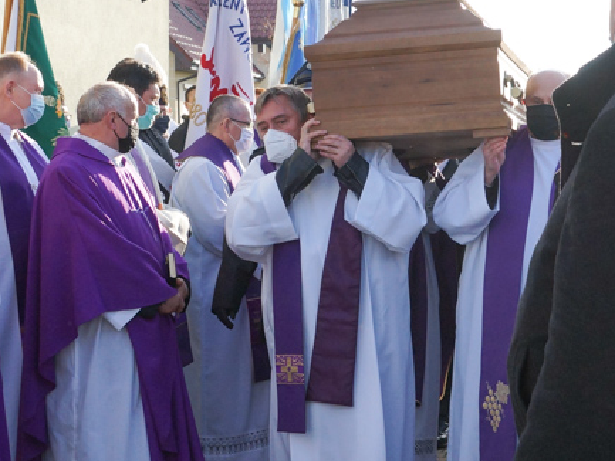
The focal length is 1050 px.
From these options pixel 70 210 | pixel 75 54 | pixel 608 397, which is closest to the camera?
pixel 608 397

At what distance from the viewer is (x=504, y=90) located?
4.33m

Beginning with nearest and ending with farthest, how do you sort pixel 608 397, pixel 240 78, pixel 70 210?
pixel 608 397 → pixel 70 210 → pixel 240 78

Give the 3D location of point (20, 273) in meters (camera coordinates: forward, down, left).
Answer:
(5.13, 0.21, 1.41)

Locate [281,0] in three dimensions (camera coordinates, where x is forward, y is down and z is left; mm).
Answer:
(10756, -2365, 262)

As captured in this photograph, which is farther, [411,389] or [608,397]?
[411,389]

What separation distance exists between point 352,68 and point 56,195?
1459 millimetres

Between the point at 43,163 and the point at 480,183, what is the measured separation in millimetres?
2336

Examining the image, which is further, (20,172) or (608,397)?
(20,172)

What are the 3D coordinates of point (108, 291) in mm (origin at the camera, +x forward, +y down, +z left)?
(4641, 271, 882)

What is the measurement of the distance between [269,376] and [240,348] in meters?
0.25

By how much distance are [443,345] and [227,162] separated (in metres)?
1.80

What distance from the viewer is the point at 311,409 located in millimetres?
4794

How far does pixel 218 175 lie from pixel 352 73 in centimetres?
215

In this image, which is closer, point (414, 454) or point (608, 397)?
point (608, 397)

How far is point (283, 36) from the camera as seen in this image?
10612 millimetres

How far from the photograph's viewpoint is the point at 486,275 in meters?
4.77

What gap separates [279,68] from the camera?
10.2 metres

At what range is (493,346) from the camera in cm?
466

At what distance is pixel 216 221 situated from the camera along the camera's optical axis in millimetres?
6267

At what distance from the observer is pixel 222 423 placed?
629cm

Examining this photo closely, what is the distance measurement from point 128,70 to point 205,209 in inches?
40.6

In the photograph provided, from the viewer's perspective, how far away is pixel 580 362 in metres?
1.78
